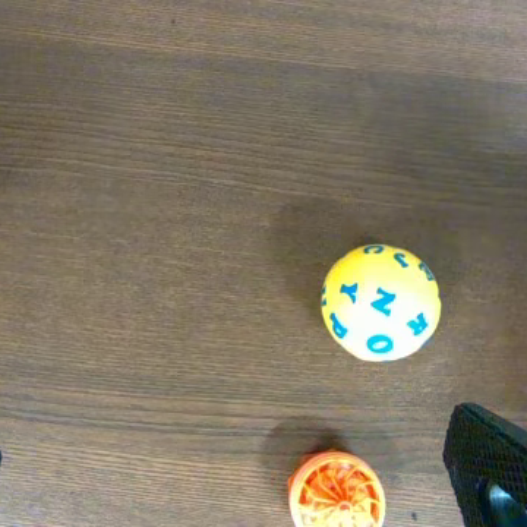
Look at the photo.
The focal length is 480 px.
**What width must the gripper clear to close on the yellow ball at (381, 305)?**
0.06 m

**In three-dimensional space, how far apart are the small orange toy at (335, 491) and the yellow ball at (381, 305)?**
0.11 m

**depth of the small orange toy at (335, 491)**
0.26 m

**From where this photo was taken, how far away is the yellow ball at (381, 305)?**
0.24 m

